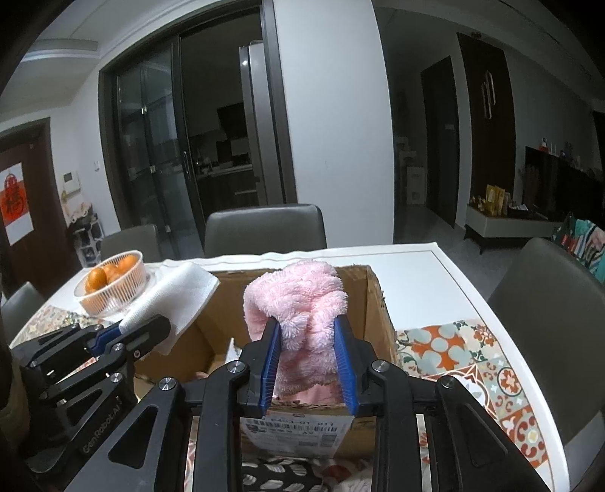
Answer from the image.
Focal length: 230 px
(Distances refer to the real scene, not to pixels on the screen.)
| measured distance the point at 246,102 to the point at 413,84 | 2.68 m |
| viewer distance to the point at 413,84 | 2.38 m |
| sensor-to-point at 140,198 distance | 1.52 m |
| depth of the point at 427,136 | 2.69 m |
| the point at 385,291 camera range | 0.42 m |
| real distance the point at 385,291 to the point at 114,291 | 0.62 m |
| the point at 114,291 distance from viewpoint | 0.42 m |
